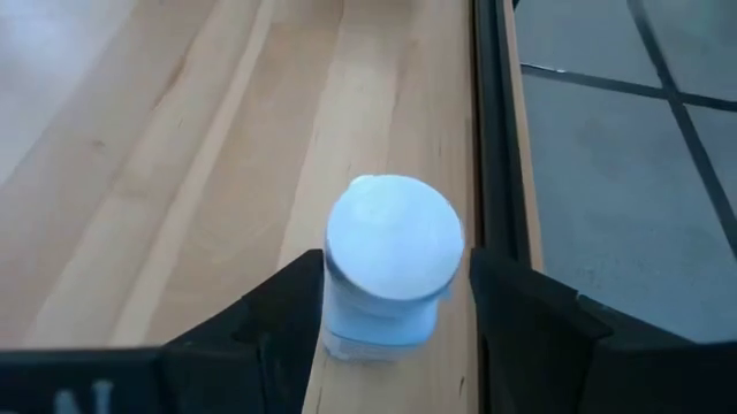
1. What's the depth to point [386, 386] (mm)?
159
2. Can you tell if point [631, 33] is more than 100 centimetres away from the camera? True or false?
true
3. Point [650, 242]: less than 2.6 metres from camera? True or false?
true
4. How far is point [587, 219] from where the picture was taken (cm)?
118.8
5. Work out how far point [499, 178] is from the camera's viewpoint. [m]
0.206
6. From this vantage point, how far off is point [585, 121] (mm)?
1408
